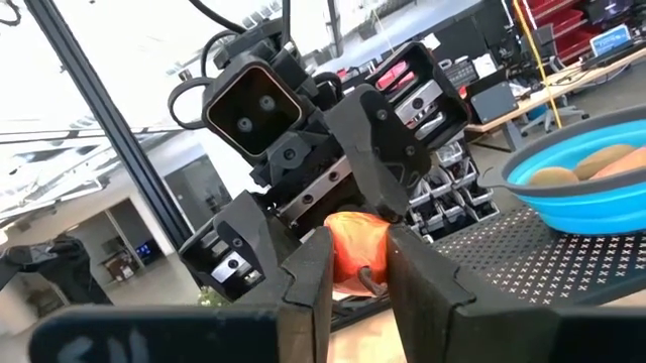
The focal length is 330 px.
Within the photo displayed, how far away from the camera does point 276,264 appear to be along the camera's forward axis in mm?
135

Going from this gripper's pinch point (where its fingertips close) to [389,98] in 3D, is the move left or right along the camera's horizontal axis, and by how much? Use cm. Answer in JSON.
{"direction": "right", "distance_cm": 2.6}

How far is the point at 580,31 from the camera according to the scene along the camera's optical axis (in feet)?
13.550

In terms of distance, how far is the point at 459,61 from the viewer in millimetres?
4543

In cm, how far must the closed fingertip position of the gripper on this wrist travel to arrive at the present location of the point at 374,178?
2.6

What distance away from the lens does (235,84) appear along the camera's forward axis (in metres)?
0.180

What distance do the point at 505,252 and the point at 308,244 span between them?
1.241 feet

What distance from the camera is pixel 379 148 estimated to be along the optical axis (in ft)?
0.549

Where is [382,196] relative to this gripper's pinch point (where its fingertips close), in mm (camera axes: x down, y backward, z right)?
(-14, -5, 10)

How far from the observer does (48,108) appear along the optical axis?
3501 millimetres

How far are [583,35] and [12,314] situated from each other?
8130 mm

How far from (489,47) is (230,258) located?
17.707 ft

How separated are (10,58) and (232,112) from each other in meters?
3.947

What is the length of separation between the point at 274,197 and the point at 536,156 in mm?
398

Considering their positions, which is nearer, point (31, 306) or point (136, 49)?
point (136, 49)

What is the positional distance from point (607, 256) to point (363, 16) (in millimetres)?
4839

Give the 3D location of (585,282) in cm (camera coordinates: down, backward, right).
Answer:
(9.1, -28.9, 23.6)

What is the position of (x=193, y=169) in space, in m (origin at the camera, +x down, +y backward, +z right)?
(-0.181, -4.739, -1.920)

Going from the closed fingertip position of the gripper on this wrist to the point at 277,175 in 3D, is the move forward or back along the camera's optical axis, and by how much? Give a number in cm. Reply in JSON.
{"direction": "forward", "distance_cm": 8.7}

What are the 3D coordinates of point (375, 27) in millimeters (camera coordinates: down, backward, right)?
(-2208, -4613, 735)

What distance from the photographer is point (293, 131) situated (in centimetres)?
19.7

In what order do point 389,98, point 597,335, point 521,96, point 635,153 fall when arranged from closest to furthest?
1. point 597,335
2. point 389,98
3. point 635,153
4. point 521,96

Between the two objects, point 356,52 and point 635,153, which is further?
point 356,52

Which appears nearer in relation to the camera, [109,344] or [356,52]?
[109,344]

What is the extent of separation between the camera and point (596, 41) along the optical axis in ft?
6.908

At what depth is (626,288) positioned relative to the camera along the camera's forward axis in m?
0.270

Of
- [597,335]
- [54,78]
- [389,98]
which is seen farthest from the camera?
[54,78]
